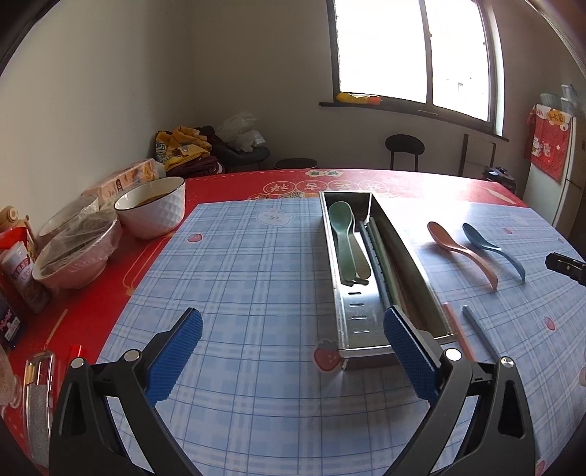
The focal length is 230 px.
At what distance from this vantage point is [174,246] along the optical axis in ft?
1.06

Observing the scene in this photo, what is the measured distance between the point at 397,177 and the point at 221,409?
620mm

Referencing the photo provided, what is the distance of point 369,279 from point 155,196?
431mm

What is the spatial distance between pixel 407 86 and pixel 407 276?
1508 millimetres

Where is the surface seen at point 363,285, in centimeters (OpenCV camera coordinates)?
(8.1, 4.6, 23.9)

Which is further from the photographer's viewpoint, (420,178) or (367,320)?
(420,178)

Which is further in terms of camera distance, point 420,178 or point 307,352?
point 420,178

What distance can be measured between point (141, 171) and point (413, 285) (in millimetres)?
752

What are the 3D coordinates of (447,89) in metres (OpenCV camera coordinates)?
(1.118, -1.100, 1.030)

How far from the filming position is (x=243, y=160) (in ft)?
3.21

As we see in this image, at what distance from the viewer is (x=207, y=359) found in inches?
6.81

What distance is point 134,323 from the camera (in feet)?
0.66

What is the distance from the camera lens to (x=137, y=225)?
0.31 metres

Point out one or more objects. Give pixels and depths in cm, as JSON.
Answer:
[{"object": "green spoon", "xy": [340, 226], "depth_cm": 31.1}, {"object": "desk", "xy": [238, 256], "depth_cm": 29.7}, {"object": "steel utensil tray", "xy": [357, 311], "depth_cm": 21.2}]

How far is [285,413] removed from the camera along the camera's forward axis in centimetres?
13.3

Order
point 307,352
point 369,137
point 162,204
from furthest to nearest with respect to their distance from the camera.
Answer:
1. point 369,137
2. point 162,204
3. point 307,352

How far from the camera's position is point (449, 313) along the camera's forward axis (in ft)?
0.62

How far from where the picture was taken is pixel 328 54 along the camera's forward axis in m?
0.92
